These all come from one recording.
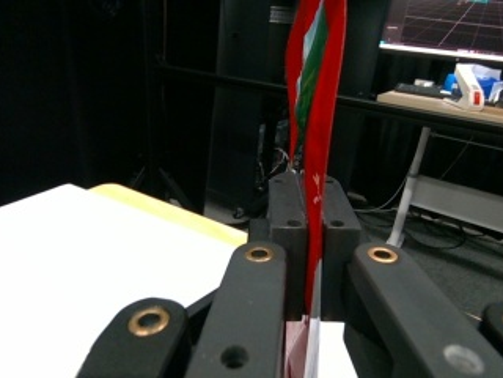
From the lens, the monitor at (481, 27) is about one hundred fifteen centimetres away.
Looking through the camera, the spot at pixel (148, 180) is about one hundred fifty-four centimetres away.
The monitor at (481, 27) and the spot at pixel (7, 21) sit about one hundred fifty-two centimetres from each other.
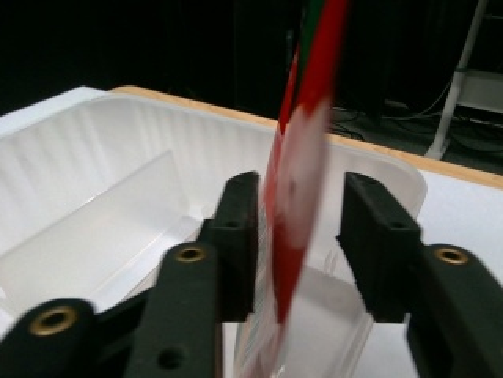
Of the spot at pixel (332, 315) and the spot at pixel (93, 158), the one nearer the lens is the spot at pixel (332, 315).
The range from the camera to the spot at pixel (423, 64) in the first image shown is one hundred twenty-eight centimetres.
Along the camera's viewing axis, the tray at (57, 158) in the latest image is twenty-four centimetres out.
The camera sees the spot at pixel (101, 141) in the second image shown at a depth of twenty-six centimetres.
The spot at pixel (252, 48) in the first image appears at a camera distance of one hundred forty-one centimetres.
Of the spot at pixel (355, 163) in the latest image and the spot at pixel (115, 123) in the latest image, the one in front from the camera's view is the spot at pixel (355, 163) in the latest image.
